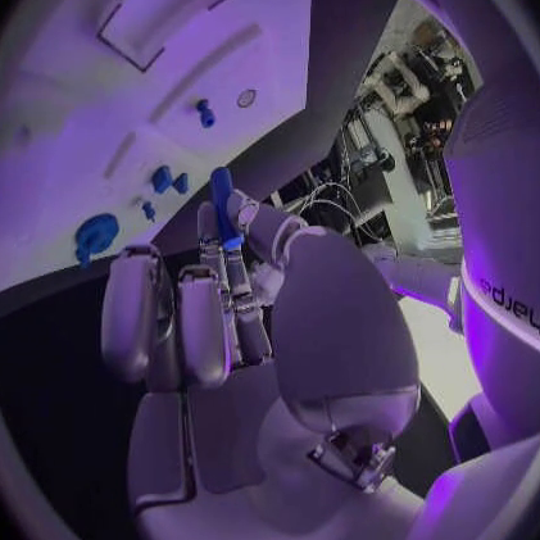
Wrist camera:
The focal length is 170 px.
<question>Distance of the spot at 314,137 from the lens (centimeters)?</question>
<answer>36.2</answer>
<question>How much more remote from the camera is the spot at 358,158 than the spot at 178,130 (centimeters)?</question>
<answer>114.3</answer>
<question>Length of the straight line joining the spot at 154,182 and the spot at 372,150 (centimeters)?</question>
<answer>158.0</answer>
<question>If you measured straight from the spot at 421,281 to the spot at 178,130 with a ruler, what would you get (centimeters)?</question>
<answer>51.6</answer>
